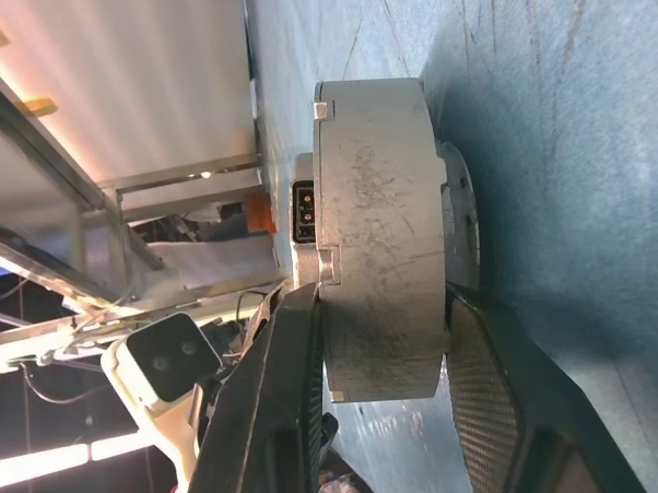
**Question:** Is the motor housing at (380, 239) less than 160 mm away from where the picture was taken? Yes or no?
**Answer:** yes

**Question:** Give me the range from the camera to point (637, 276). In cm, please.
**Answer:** 7.4

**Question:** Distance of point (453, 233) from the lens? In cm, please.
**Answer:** 9.9

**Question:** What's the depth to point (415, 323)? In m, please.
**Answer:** 0.088

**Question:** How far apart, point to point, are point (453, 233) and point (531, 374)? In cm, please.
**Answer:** 4.1

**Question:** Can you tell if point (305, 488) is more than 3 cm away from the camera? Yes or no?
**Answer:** yes

